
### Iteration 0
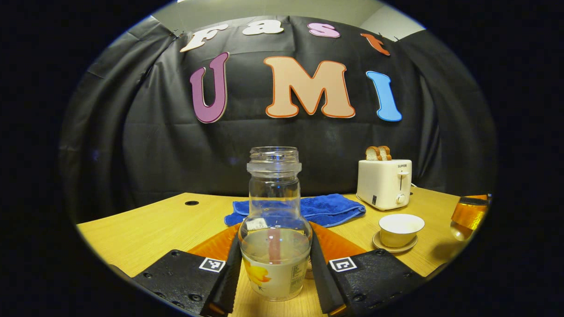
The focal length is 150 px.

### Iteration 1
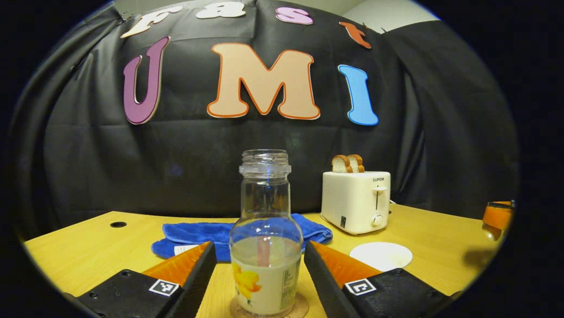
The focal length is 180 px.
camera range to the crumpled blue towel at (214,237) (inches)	11.8
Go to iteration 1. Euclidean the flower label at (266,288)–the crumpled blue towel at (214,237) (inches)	9.7
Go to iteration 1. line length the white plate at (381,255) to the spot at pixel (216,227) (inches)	13.0
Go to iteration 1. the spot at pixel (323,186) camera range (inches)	20.3
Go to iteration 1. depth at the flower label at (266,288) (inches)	3.9
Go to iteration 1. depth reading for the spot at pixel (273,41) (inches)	19.7
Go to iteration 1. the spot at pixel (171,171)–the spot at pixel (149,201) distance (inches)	5.7
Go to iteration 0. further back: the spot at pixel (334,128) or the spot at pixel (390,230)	spot at pixel (334,128)
